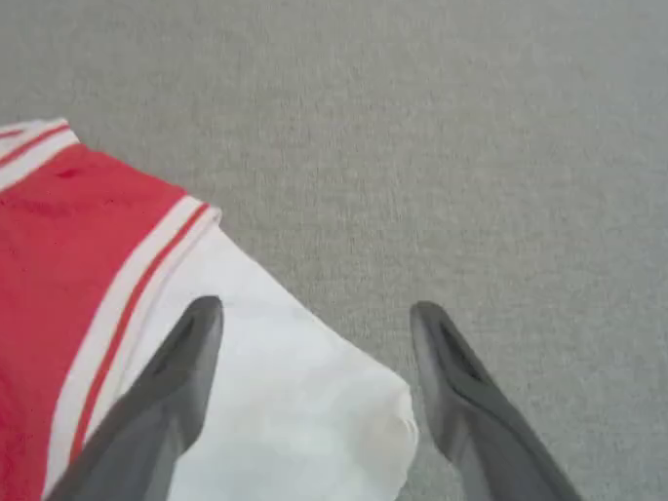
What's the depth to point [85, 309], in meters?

0.172m

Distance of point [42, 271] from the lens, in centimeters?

17.8cm

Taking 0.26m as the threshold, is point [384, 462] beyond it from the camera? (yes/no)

no

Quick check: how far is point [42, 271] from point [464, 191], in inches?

7.2in

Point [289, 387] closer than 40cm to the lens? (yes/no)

yes

